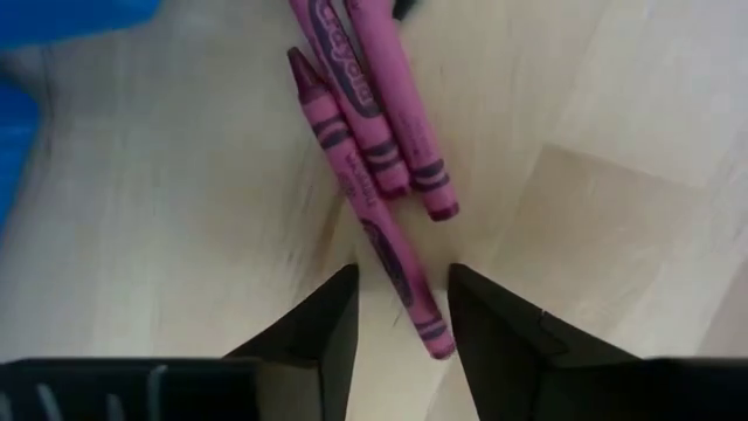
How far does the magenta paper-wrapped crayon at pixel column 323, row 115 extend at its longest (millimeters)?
roughly 95 millimeters
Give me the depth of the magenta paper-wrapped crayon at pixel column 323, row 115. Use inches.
roughly 3.5 inches
